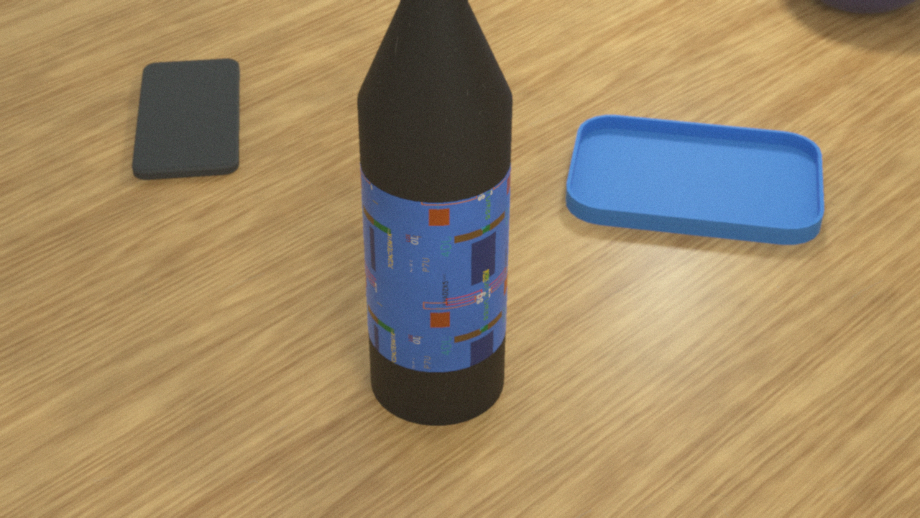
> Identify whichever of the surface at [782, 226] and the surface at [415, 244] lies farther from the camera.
The surface at [782, 226]
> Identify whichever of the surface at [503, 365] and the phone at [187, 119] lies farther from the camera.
The phone at [187, 119]
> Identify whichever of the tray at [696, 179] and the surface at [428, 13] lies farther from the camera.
The tray at [696, 179]
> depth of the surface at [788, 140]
38.6 inches
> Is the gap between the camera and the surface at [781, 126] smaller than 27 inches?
Nope
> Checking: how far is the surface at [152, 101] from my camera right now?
40.1 inches
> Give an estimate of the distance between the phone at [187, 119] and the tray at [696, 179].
14.2 inches
